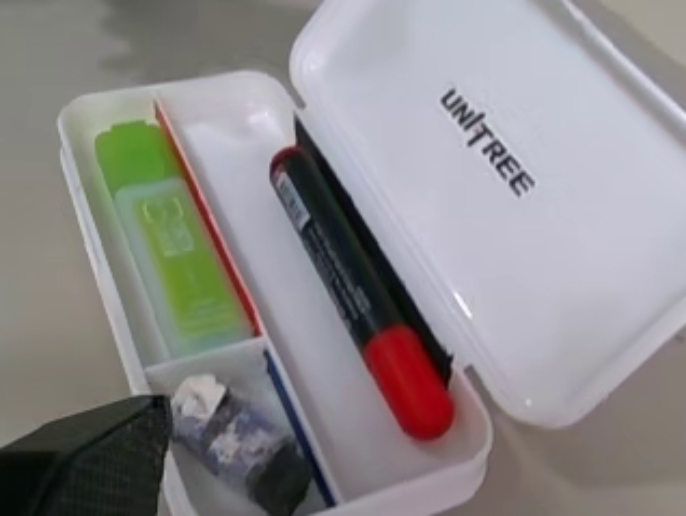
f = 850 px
closer to camera (the surface at (132, 128) vs the surface at (372, 411)): the surface at (372, 411)
closest between the surface at (193, 510) and the surface at (406, 154): the surface at (193, 510)
closest to lens, the surface at (363, 78) or the surface at (42, 337): the surface at (42, 337)
the surface at (605, 467) depth value: 9.7 in
the surface at (406, 154)–the surface at (193, 510) distance: 5.9 in
